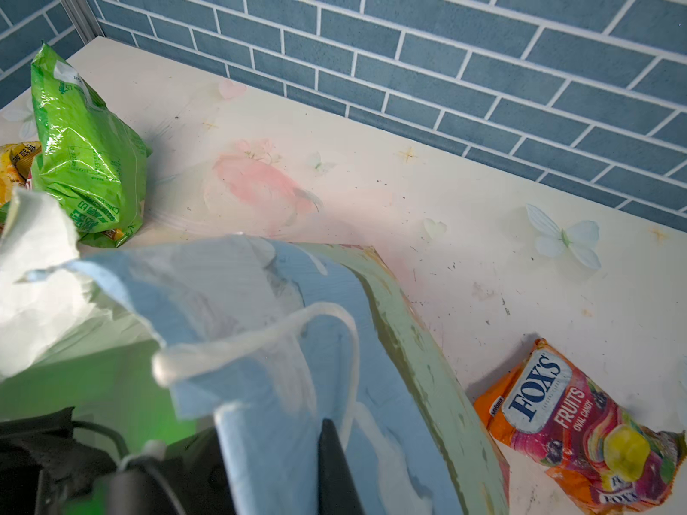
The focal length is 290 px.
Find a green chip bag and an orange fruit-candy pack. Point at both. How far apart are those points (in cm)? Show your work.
Green chip bag: at (89, 163), depth ≈ 31.8 cm
Orange fruit-candy pack: at (545, 410), depth ≈ 28.3 cm
Difference in the image plane ≈ 52.8 cm
Depth difference = 31.8 - 28.3 = 3.5 cm
Straight-line distance = √(difference in the image plane² + depth difference²) = √(52.8² + 3.5²) = 52.9 cm
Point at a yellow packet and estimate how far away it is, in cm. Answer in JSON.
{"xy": [1, 168], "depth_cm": 35.9}
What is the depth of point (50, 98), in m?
0.298
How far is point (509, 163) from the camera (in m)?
0.480
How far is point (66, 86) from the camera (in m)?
0.304
